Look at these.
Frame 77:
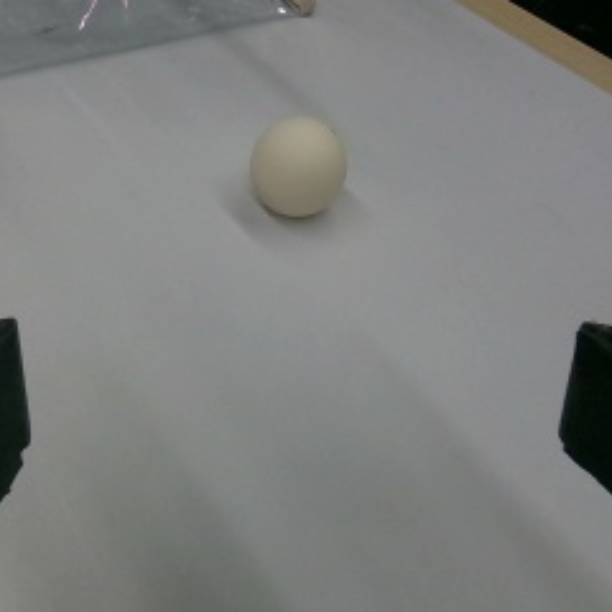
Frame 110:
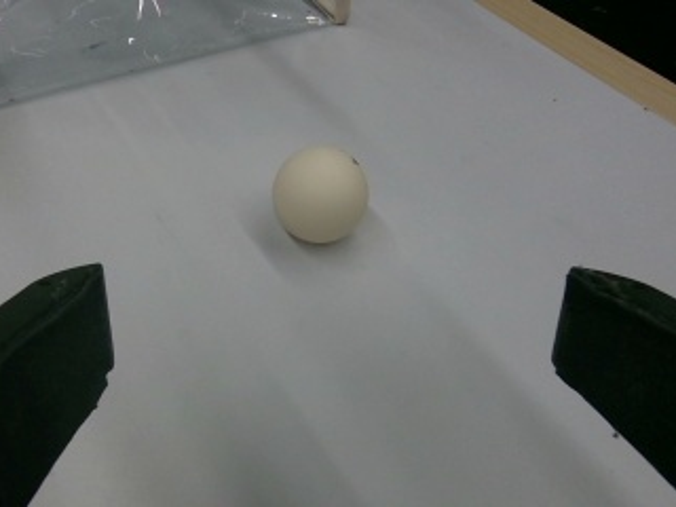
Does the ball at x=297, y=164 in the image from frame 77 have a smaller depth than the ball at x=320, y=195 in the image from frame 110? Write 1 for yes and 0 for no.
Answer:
0
